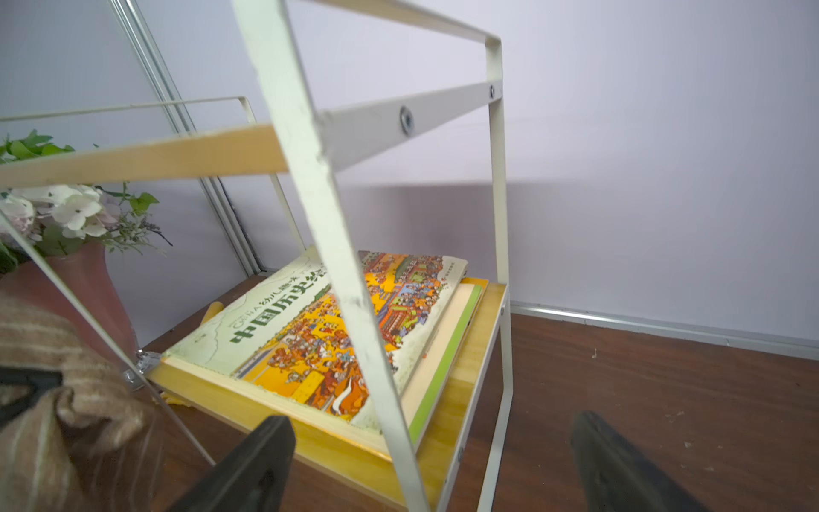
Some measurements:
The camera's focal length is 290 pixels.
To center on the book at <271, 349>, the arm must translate left.
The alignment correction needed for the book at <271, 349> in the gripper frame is 5.0 in left and 3.7 in down.
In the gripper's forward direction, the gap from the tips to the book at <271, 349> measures 5.0 in.
